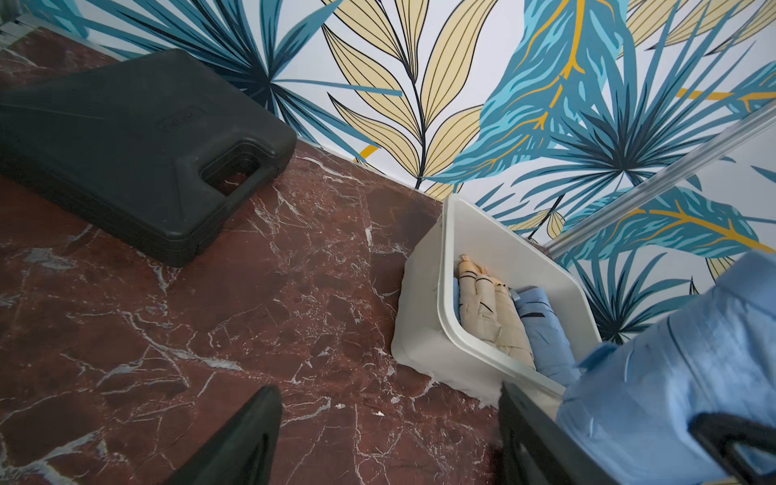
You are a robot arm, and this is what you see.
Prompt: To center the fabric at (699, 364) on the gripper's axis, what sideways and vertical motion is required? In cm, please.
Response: Move 17.6 centimeters right and 3.9 centimeters down.

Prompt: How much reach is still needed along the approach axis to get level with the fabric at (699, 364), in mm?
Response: It's 44 millimeters.

